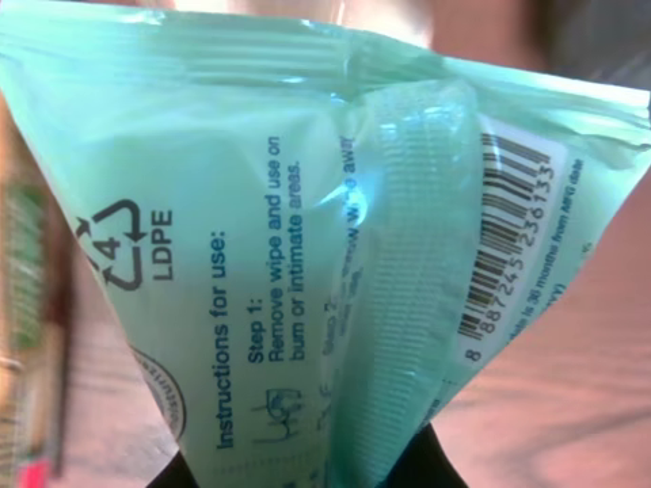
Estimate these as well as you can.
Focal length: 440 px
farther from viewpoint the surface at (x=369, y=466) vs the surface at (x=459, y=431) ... The surface at (x=459, y=431).
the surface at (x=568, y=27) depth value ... 0.24m.
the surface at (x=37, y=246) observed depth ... 0.18m.
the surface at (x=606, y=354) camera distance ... 0.26m.
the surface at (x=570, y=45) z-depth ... 0.24m.
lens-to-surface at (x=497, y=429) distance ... 0.25m.
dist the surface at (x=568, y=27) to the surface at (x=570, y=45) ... 0.01m.
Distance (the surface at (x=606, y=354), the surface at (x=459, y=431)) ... 0.09m.
